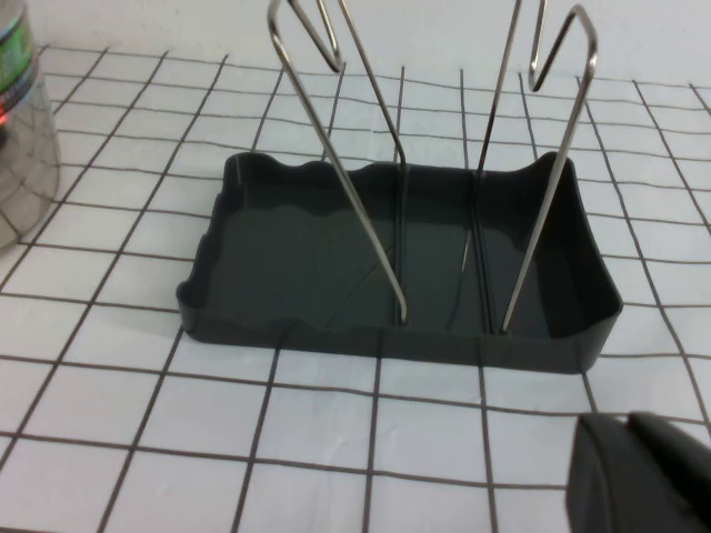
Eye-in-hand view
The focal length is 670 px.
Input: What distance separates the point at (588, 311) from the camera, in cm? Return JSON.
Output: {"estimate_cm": 34}
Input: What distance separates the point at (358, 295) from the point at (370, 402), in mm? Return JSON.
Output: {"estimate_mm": 71}
